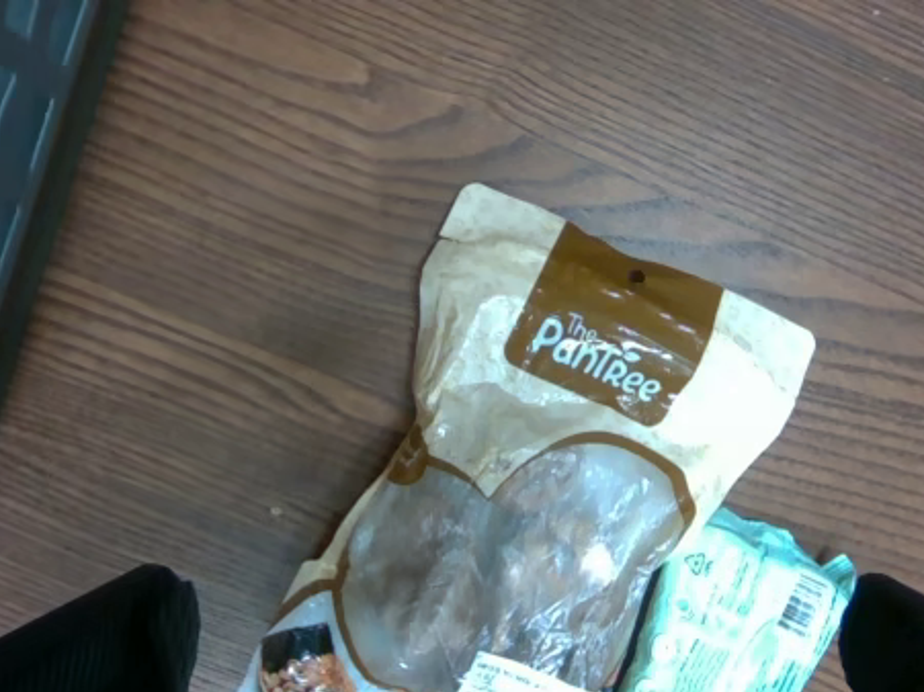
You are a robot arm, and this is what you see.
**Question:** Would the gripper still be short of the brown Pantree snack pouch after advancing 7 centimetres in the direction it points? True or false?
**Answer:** true

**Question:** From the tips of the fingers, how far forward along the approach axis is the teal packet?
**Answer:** 12.9 centimetres

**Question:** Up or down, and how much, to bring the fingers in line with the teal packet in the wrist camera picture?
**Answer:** 13.2 centimetres down

